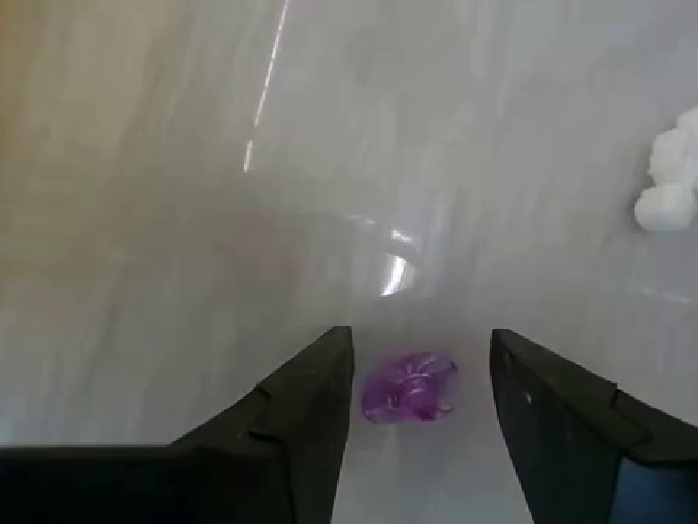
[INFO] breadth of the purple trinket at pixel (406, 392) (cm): 2.0
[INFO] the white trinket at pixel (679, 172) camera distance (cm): 11.9
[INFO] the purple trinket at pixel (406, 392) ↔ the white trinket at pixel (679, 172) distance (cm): 8.8
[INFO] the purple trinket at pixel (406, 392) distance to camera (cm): 11.1
